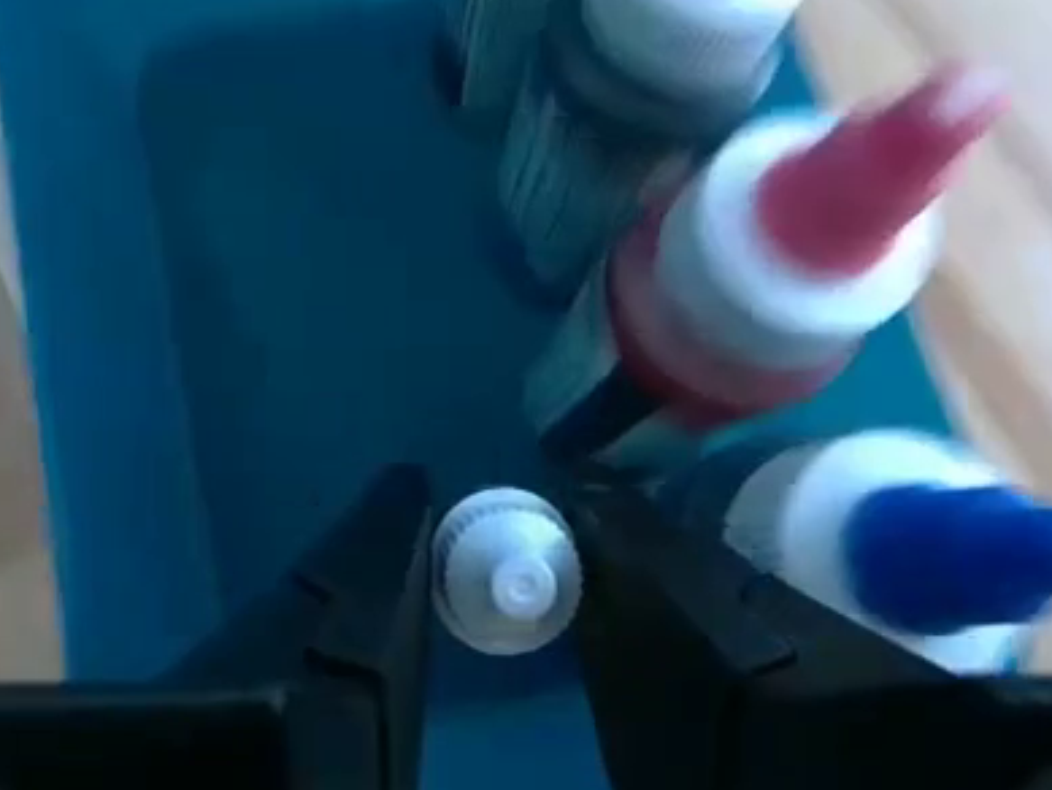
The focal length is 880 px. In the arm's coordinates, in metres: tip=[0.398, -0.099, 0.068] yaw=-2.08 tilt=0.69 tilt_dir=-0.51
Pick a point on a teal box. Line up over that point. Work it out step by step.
Teal box: at (242, 263)
Going straight down, the gripper lands at: (508, 495)
Error right in the image: about -0.050 m
Error up in the image: about 0.063 m
Image right, in the arm's axes = (cos(yaw), sin(yaw)) = (cos(-2.08), sin(-2.08)) = (-0.487, -0.873)
Image up, in the arm's axes = (-sin(yaw), cos(yaw)) = (0.873, -0.487)
Move = error right * image right + error up * image up = -0.050 * (-0.487, -0.873) + 0.063 * (0.873, -0.487) = (0.079, 0.013) m
New position = tip + move = (0.398, -0.099) + (0.079, 0.013) = (0.477, -0.086) m
Distance to move = sqrt(0.079^2 + 0.013^2) = 0.080 m
Lined up before moving (within 0.02 m)? 0.080 >= 0.02, so no
